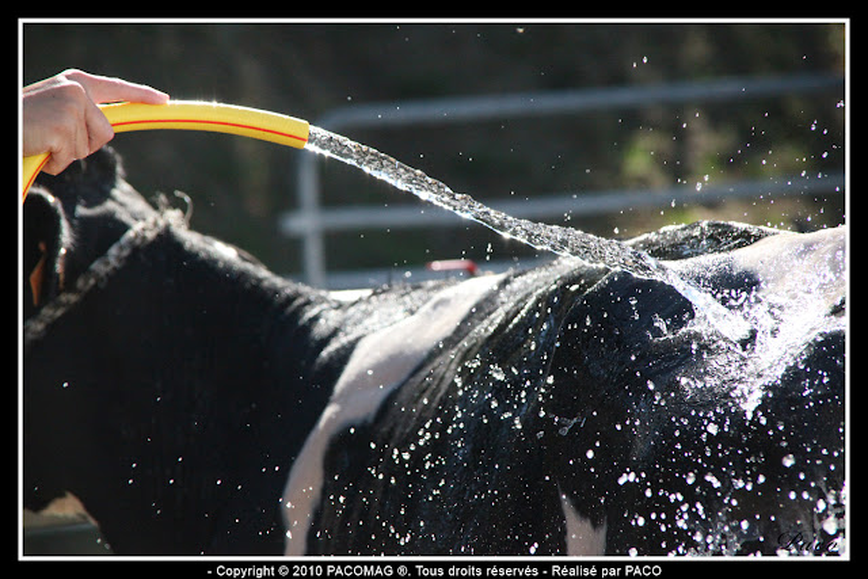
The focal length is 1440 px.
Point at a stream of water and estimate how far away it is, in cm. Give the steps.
Position in the image: (525, 228)
Edges: (309, 134), (749, 326)
Size in the image = sqrt((749 - 309)^2 + (326 - 134)^2) = 480 px
Real size ≈ 66.4 cm
Distance = focal length * real size / size in the image = 1440 * 66.4 / 480 = 199.2 cm
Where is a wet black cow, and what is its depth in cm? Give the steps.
Position in the image: (430, 396)
Edges: (23, 369), (844, 416)
Size in the image = sqrt((844 - 23)^2 + (416 - 369)^2) = 822 px
Real size ≈ 120.8 cm
Distance = focal length * real size / size in the image = 1440 * 120.8 / 822 = 211.6 cm
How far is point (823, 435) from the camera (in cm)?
172.6
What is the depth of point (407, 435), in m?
2.11
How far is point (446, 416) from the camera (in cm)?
206.9
